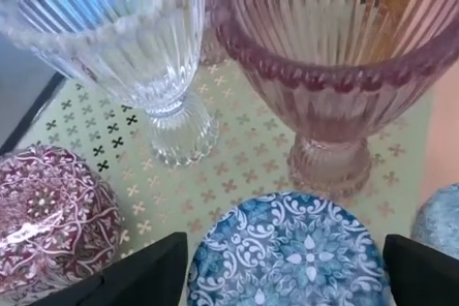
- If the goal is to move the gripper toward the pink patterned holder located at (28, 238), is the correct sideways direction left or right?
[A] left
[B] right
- A
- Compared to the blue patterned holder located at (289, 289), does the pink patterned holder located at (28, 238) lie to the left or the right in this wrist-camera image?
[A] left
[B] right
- A
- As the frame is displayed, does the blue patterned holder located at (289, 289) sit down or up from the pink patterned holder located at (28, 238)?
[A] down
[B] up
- A
